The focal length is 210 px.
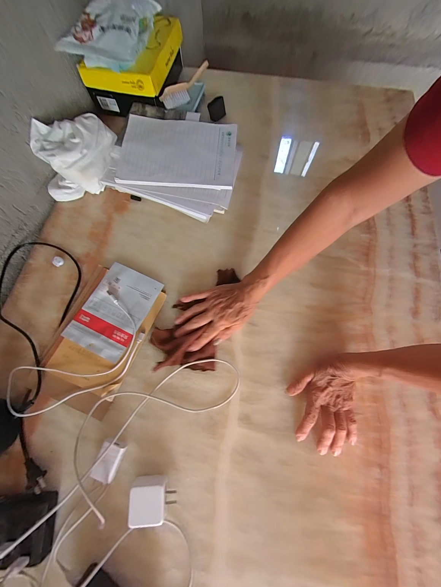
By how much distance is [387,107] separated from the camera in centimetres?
60.2

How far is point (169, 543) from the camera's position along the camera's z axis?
1.026 ft

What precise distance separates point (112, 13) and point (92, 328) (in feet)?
2.256

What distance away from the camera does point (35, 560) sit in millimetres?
289

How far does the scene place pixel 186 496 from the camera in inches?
12.92

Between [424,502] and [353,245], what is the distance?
0.447m

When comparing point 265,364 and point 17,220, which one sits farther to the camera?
point 17,220

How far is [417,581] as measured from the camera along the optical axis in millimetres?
298

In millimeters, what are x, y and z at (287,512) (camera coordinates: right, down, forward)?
(100, 331, 322)

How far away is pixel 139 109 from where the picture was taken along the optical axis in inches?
20.67

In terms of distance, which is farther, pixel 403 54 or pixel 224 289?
pixel 403 54

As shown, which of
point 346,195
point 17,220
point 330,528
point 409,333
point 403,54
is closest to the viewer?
point 346,195

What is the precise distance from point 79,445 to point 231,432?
0.246 meters

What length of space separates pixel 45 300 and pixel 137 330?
8.13 inches

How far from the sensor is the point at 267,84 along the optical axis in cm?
63.9

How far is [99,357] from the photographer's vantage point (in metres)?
0.384

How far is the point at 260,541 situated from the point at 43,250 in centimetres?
65.3

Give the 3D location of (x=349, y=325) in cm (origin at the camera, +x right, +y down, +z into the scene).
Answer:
(24.8, 6.3, 41.1)

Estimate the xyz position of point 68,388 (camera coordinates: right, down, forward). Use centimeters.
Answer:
(-26.4, 16.6, 37.1)

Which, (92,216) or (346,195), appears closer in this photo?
(346,195)

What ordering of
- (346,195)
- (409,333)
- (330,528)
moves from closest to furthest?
(346,195) < (330,528) < (409,333)

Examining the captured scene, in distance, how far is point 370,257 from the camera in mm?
461

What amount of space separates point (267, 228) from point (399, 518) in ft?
1.746
